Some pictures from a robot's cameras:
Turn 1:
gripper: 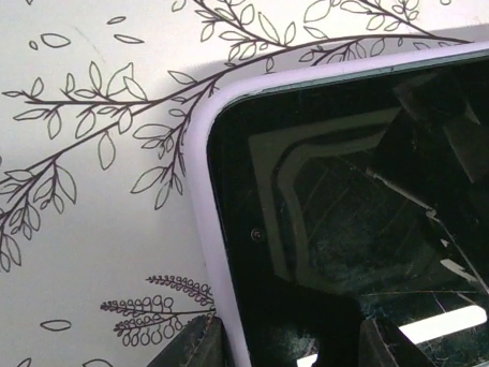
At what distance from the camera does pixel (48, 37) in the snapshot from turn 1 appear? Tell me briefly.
Pixel (48, 37) in the snapshot from turn 1 sits about 9.5 cm away.
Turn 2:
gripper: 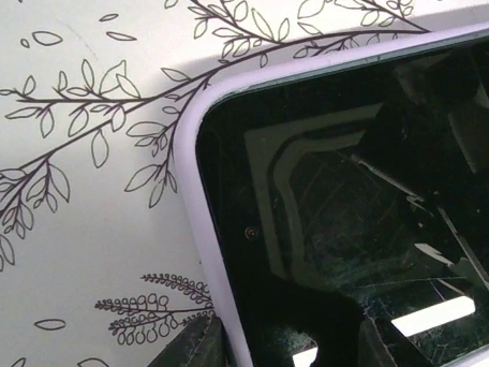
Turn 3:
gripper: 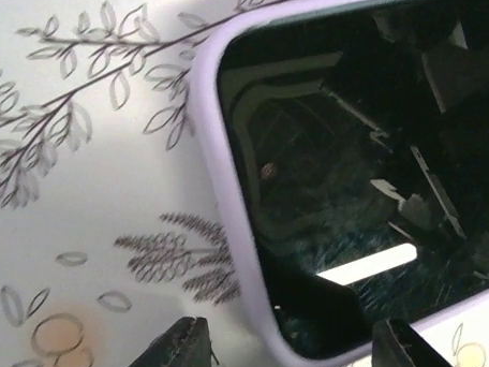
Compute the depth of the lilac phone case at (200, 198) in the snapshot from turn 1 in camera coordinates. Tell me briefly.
It's about 9.4 cm away.
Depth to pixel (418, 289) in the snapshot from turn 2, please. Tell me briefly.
I'd say 10.6 cm.
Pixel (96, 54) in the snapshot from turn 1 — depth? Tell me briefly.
Close to 9.7 cm.
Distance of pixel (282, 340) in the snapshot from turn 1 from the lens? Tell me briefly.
Maybe 9.6 cm.
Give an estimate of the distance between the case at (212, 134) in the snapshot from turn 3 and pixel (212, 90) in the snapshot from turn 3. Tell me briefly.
0.8 cm
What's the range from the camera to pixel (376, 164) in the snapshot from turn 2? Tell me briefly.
Close to 10.5 cm.
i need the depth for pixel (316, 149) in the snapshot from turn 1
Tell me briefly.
That's 9.8 cm.
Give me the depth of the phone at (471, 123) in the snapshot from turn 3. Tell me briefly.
Approximately 10.5 cm.
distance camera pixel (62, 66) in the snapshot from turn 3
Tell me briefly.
Around 9.5 cm.
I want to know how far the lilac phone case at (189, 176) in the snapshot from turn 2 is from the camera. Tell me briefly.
That's 9.5 cm.
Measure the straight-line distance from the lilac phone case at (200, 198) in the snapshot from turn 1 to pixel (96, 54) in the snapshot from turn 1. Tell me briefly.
The distance is about 3.6 cm.
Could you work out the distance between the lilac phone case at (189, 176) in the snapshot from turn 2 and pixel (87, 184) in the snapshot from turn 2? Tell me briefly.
Around 2.0 cm, point to point.
